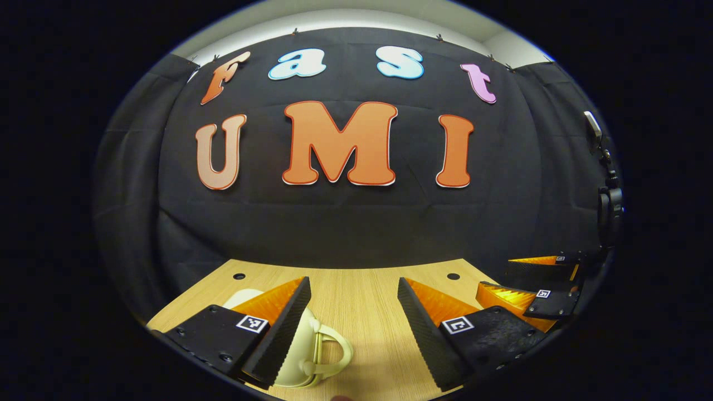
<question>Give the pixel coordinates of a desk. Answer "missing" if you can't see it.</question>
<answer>(361,301)</answer>
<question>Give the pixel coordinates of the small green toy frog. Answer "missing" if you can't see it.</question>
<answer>missing</answer>
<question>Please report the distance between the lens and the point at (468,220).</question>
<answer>62.4 centimetres</answer>
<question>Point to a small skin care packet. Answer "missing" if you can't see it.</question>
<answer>missing</answer>
